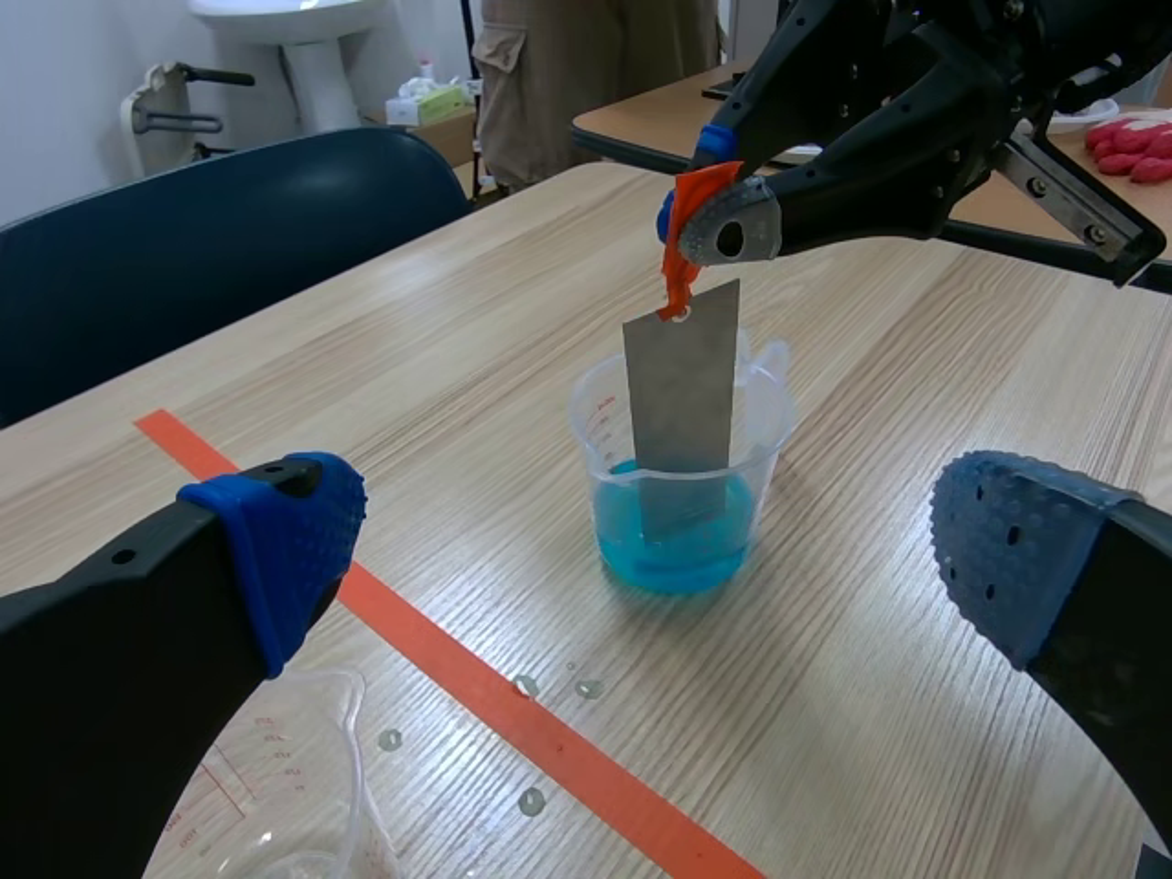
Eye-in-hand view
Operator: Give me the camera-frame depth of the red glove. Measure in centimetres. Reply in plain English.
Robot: Relative to the camera, the red glove sits at a depth of 68.3 cm.
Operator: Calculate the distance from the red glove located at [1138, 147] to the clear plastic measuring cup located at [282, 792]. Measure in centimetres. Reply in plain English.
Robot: The clear plastic measuring cup located at [282, 792] lies at a distance from the red glove located at [1138, 147] of about 87.3 cm.
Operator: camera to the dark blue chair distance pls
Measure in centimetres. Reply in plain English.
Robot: From where the picture was taken, the dark blue chair is about 54.9 cm away.
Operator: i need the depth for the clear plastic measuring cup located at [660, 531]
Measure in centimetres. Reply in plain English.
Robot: Measured from the camera, the clear plastic measuring cup located at [660, 531] is 31.0 cm away.
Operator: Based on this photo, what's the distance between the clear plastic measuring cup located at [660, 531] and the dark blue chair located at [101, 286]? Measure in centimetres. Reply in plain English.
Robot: The distance of the clear plastic measuring cup located at [660, 531] from the dark blue chair located at [101, 286] is about 49.9 cm.
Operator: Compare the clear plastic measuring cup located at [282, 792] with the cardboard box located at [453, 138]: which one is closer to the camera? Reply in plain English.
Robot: In this photo, of the clear plastic measuring cup located at [282, 792] and the cardboard box located at [453, 138], the one closer to the camera is the clear plastic measuring cup.
